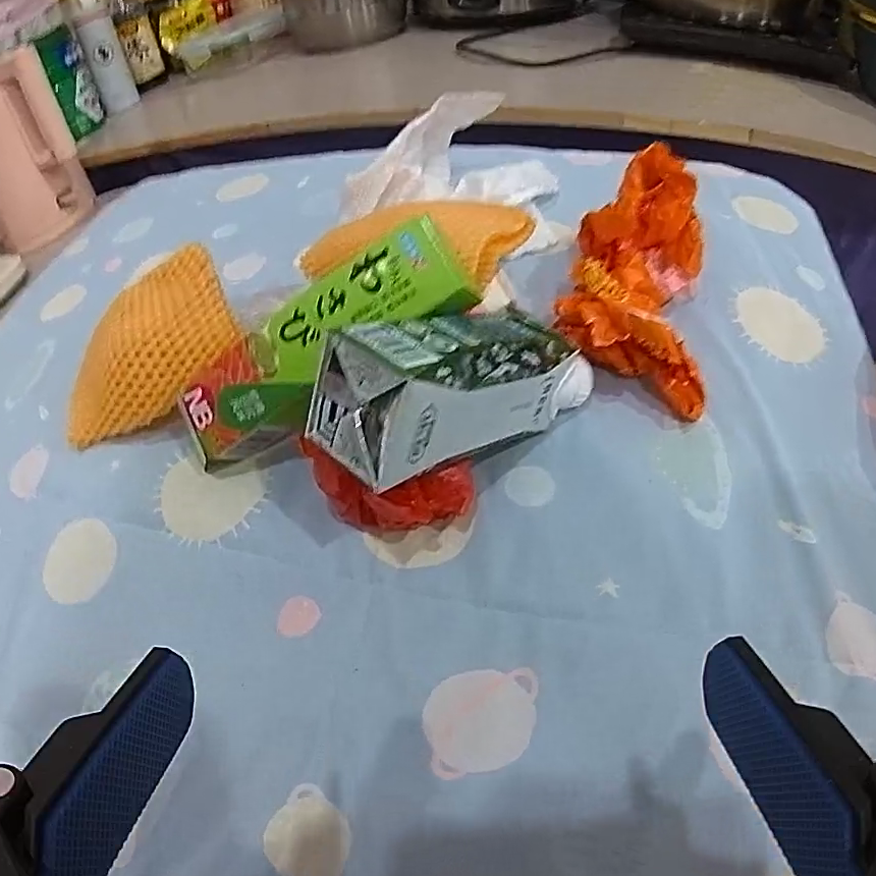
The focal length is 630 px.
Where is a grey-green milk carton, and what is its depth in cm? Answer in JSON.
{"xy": [409, 396], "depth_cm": 20.2}
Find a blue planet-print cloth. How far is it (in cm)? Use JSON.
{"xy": [449, 861], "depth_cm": 18.6}
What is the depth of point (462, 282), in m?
0.244
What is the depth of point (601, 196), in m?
0.424
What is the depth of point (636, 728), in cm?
20.8
